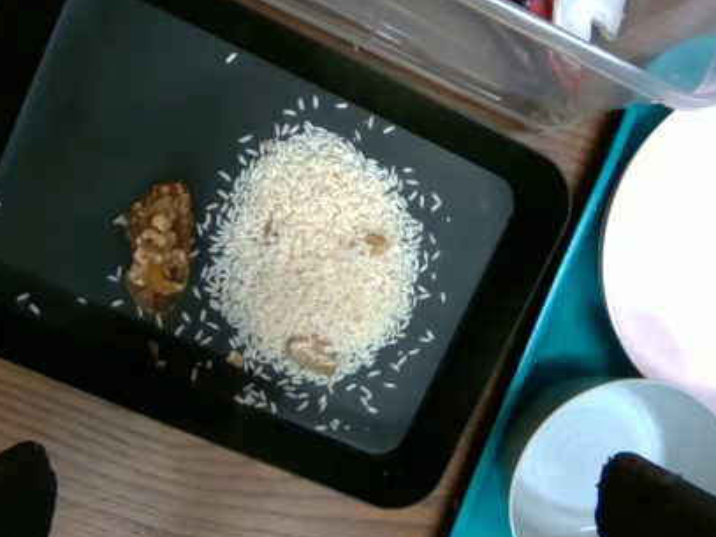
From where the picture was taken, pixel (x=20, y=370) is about 28.4 cm away.
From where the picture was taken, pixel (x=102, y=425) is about 29.4 cm away.
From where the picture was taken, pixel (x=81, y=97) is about 27.0 cm away.
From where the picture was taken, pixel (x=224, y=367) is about 29.6 cm away.
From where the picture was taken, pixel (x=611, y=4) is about 28.4 cm away.
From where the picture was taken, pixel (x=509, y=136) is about 28.2 cm away.
